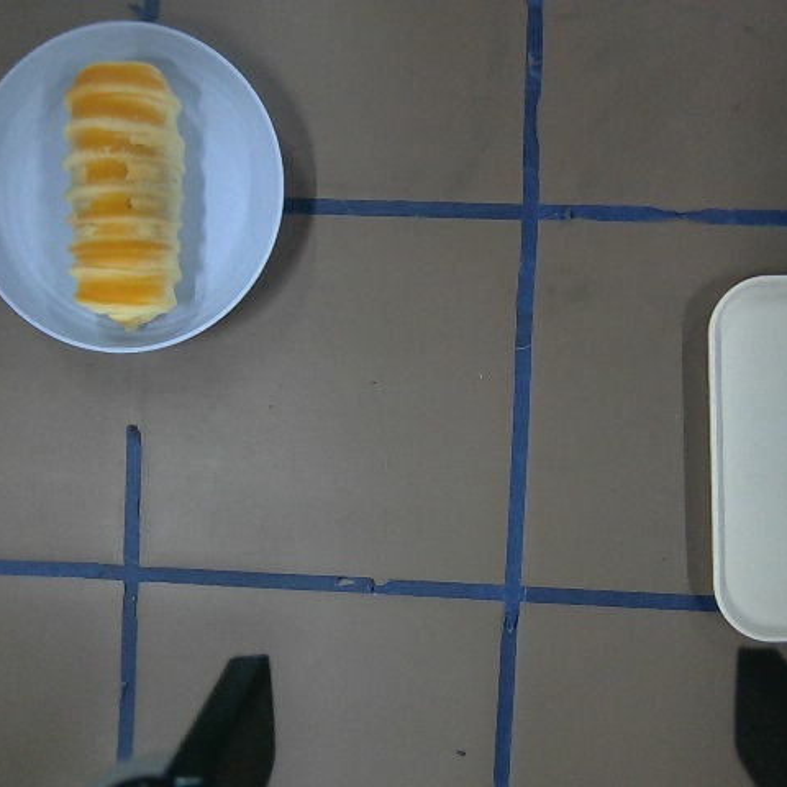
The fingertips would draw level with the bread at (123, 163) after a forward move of 29.7 cm.
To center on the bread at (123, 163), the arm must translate left.
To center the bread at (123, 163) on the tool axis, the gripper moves 19.6 cm to the left and 15.9 cm up.
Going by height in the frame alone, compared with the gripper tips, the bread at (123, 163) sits higher.
